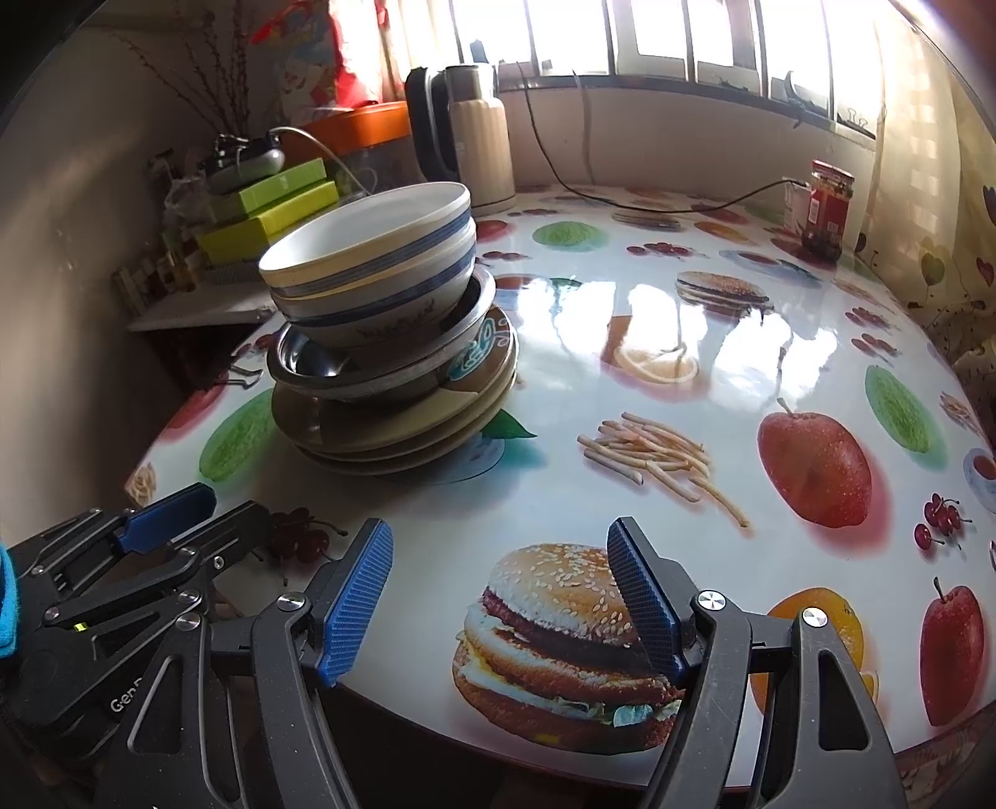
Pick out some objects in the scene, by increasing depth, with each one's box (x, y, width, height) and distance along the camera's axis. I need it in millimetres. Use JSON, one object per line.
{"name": "white bowl", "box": [260, 182, 211, 117], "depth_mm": 134}
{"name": "white bowl", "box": [271, 221, 205, 104], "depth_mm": 144}
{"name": "white bowl", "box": [291, 244, 184, 120], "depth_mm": 156}
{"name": "brown plate", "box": [273, 306, 243, 150], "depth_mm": 175}
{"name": "metal bowl", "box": [267, 266, 229, 138], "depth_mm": 181}
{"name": "beige electric kettle", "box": [405, 63, 110, 153], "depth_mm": 379}
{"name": "green box", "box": [210, 159, 117, 64], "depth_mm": 391}
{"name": "green box", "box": [197, 181, 142, 85], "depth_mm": 430}
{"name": "orange lidded container", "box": [281, 101, 141, 96], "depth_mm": 504}

